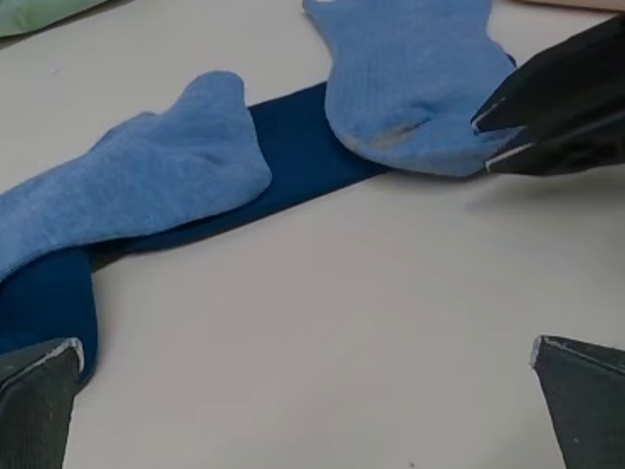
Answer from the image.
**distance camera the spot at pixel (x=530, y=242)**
The spot at pixel (x=530, y=242) has a depth from the camera of 8.9 in.

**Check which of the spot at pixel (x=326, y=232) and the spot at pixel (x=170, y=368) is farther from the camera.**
Given the spot at pixel (x=326, y=232) and the spot at pixel (x=170, y=368), the farther one from the lens is the spot at pixel (x=326, y=232).

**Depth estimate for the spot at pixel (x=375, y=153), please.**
The distance from the camera to the spot at pixel (x=375, y=153) is 10.1 in.

